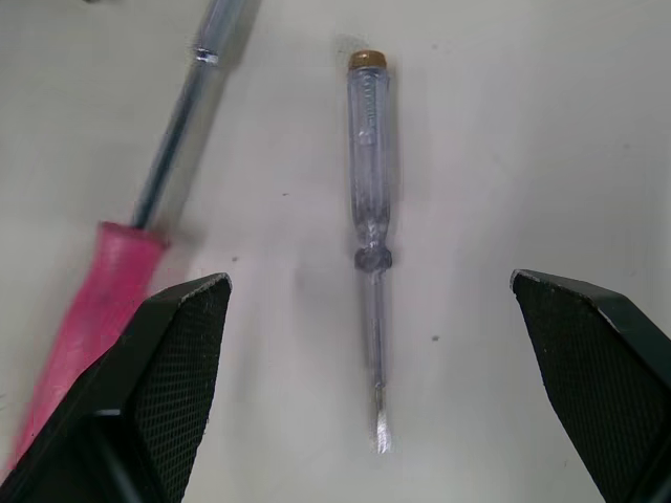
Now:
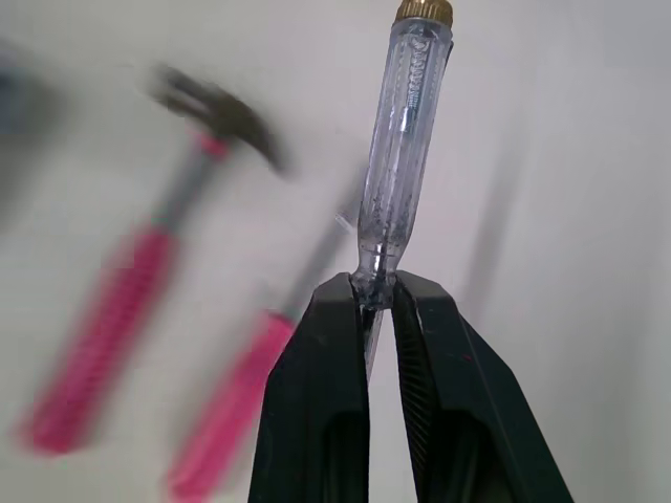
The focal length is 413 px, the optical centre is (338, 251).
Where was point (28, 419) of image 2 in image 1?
out of view
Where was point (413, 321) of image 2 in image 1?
on the gripper
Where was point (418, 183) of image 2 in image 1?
moved
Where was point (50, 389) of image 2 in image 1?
out of view
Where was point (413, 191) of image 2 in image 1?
moved
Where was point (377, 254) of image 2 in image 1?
moved
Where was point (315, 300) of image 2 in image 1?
on the gripper
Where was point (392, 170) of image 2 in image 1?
moved
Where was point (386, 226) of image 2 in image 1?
moved
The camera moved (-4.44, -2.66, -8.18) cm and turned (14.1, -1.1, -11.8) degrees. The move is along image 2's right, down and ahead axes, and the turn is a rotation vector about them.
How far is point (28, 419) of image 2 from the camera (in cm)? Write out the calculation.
Same point in image 1: out of view, so can't triangulate
Estimated depth ~ 17.3 cm
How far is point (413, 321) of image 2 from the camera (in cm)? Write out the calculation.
Same point in image 1: it moves with the camera, so can't triangulate
Estimated depth ~ 7.5 cm
